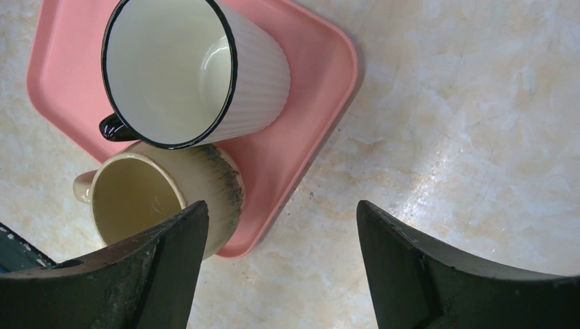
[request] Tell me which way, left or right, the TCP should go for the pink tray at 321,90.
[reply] right
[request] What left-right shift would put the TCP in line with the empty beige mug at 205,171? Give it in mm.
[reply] 53 mm to the left
